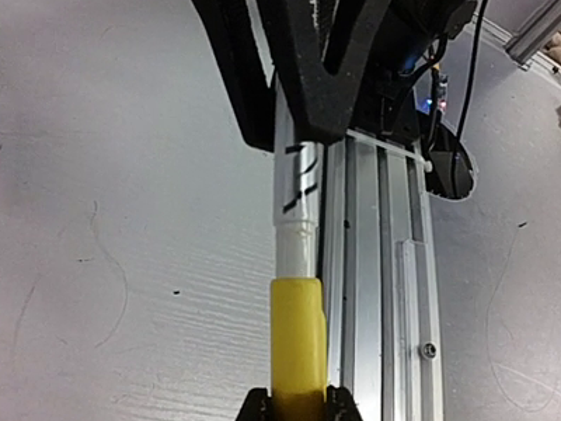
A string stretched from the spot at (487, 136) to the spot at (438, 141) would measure 8.1 cm.
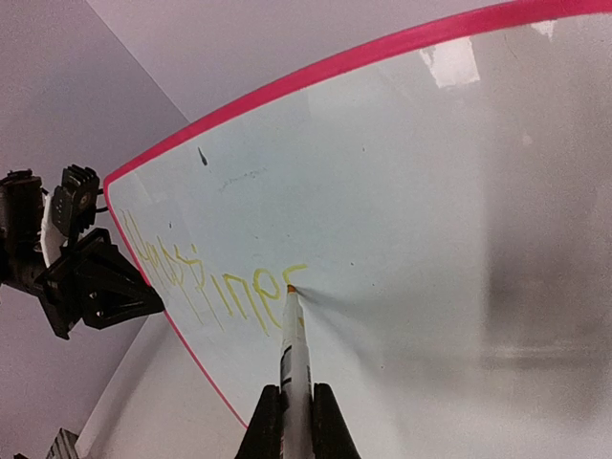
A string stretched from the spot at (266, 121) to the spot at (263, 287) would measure 8.0 cm.
